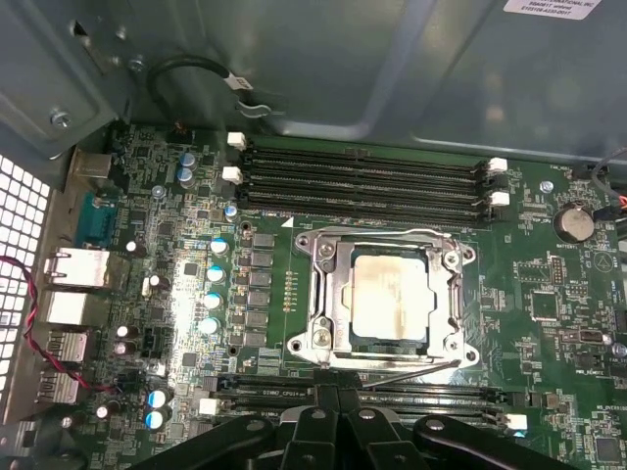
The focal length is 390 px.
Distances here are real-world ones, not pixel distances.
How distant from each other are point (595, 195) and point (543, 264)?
0.061 m

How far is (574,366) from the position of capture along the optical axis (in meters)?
0.214

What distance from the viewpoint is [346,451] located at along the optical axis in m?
0.112

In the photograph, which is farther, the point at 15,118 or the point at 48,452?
the point at 48,452

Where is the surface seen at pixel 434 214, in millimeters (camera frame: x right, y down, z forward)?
(70, -15, 225)

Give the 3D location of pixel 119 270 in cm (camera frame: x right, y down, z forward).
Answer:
(-9.8, 1.6, 19.3)

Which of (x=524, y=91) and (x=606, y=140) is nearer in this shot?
(x=524, y=91)

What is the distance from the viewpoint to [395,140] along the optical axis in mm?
233

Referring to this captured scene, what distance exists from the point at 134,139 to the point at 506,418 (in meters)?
0.250

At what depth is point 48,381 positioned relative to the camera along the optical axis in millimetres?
176

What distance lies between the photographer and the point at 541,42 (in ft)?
0.497

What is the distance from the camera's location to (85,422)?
0.187m

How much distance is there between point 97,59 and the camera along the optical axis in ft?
0.493

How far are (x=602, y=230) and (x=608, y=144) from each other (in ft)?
0.171

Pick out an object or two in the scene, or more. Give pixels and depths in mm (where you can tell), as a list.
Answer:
- upright capacitors (211,299): 199 mm
- small square metal-topped cpu (391,299): 206 mm
- thin wire retention lever (430,369)
- green motherboard (549,324): 219 mm

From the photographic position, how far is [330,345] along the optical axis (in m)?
0.202

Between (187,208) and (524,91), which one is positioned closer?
(524,91)

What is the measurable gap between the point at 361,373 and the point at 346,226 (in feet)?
0.263
